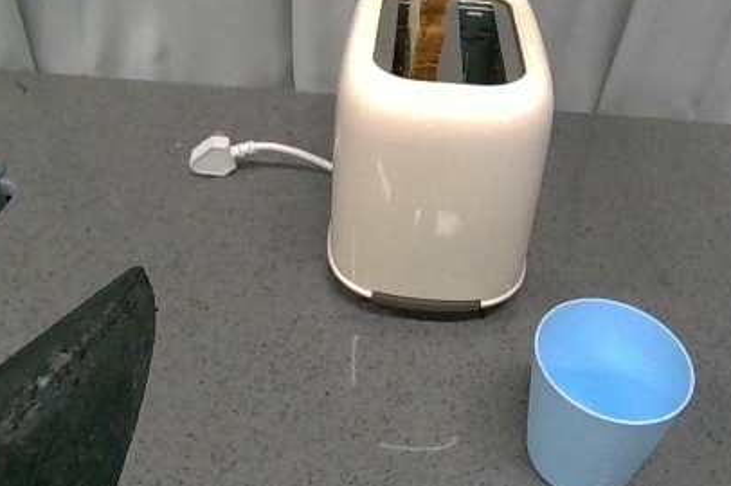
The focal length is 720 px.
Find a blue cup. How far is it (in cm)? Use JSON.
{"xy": [613, 377], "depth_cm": 39.9}
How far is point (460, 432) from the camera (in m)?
0.404
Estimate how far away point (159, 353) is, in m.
0.436
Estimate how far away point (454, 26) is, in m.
0.470
